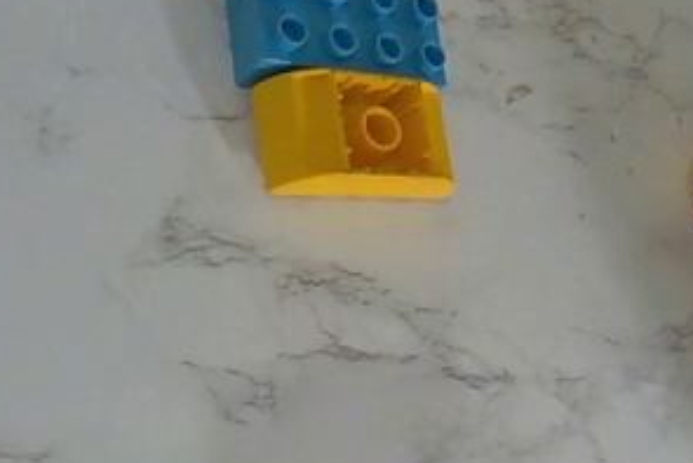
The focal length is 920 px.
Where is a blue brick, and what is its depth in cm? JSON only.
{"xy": [297, 17], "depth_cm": 25.6}
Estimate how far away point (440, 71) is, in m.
0.283
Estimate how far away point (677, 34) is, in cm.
40.3
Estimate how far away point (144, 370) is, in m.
0.236
